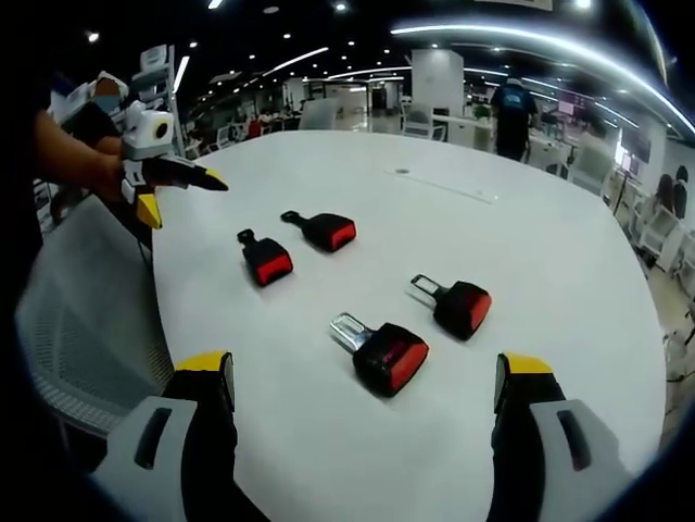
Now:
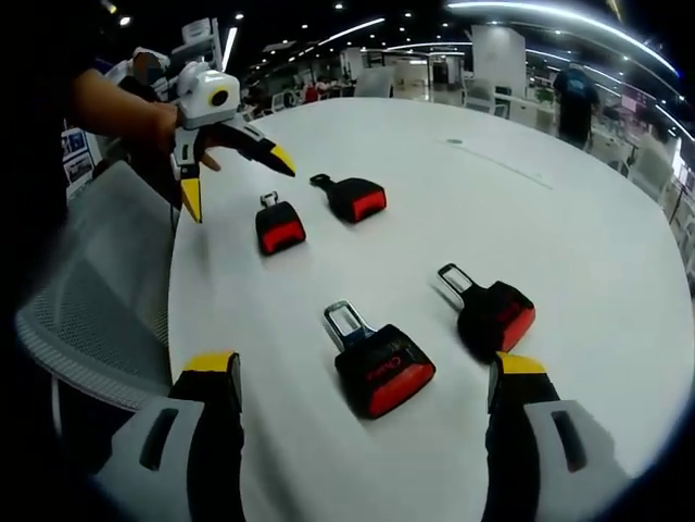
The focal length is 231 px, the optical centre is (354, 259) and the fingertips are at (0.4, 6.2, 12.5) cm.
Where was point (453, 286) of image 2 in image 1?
[425, 290]
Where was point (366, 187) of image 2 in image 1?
[339, 221]
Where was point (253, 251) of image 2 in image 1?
[248, 284]
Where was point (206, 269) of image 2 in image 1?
[202, 302]
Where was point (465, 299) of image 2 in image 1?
[436, 298]
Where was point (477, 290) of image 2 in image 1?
[443, 290]
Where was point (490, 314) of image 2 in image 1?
[458, 304]
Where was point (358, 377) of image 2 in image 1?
[373, 366]
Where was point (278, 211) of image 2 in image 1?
[264, 248]
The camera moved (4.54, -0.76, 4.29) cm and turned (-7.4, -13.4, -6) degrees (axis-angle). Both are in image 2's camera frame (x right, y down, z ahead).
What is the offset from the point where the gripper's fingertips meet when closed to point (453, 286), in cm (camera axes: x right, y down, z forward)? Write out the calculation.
Same point in image 1: (425, 290)
Lens distortion: too large to triangulate
Depth ≈ 17.2 cm
Right of the camera ≈ 7.9 cm
Down from the camera ≈ 2.2 cm
Offset = (right, down, depth) - fingertips = (7.9, 2.2, 17.2) - (0.4, 6.2, 12.5) = (7.5, -4.0, 4.7) cm
Between the fingers? no
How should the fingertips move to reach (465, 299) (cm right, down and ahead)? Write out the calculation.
Same point in image 1: (436, 298)
Lens distortion: too large to triangulate
Depth ≈ 15.4 cm
Right of the camera ≈ 8.2 cm
Down from the camera ≈ 2.9 cm
Offset = (right, down, depth) - fingertips = (8.2, 2.9, 15.4) - (0.4, 6.2, 12.5) = (7.8, -3.3, 2.9) cm
Between the fingers? no
